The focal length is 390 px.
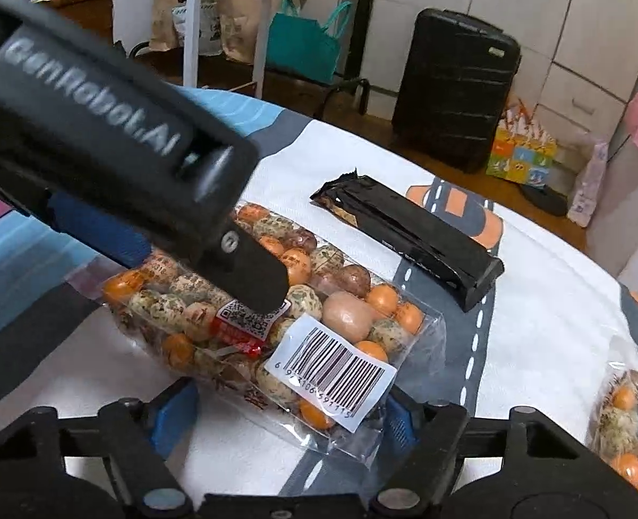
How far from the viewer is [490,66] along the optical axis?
111.9cm

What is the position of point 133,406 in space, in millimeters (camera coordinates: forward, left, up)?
(93, 49, -39)

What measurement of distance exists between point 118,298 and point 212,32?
5.241 feet

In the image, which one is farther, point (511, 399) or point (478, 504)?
point (511, 399)

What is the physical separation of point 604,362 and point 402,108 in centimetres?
129.0

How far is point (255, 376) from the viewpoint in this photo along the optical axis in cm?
14.4

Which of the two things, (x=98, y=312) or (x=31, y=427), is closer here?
(x=31, y=427)

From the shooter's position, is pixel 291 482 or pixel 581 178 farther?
pixel 581 178

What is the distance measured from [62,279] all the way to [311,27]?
1306mm

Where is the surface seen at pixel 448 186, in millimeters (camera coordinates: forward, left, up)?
(349, -118, 67)

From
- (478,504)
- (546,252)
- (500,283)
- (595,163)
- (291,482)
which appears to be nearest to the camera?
(478,504)

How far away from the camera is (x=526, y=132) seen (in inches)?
52.31

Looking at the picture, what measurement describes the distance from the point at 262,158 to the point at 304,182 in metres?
0.05

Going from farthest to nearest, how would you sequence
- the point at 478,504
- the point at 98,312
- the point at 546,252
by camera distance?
1. the point at 546,252
2. the point at 98,312
3. the point at 478,504

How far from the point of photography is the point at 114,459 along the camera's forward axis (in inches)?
2.44

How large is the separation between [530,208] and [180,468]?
148.3 centimetres

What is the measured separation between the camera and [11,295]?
180mm

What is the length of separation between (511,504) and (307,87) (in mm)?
1599

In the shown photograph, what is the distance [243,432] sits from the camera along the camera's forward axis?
0.16 meters

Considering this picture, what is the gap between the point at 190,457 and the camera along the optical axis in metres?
0.14

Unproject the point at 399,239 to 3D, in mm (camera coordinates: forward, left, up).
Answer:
(265, -54, 14)

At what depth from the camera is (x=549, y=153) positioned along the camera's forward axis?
1349 millimetres

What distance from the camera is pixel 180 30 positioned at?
1.39 meters
